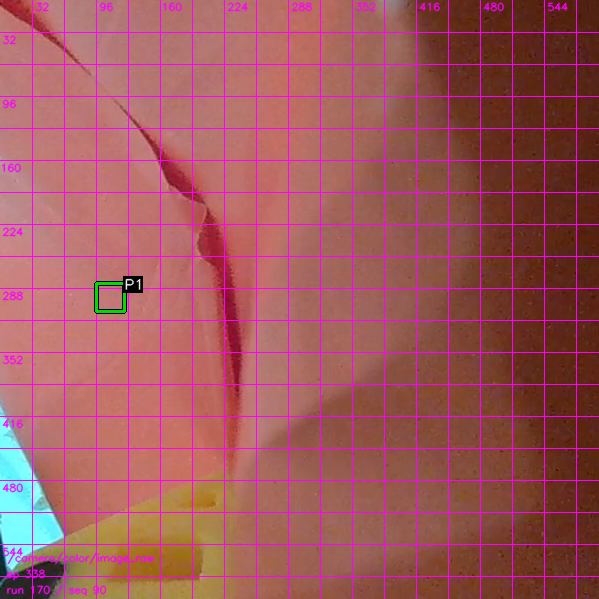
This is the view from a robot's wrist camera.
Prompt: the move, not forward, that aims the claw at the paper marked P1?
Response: Left 3.4 centimetres, up 0.9 centimetres.

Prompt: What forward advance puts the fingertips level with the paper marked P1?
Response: Approx. 6.1 centimetres.

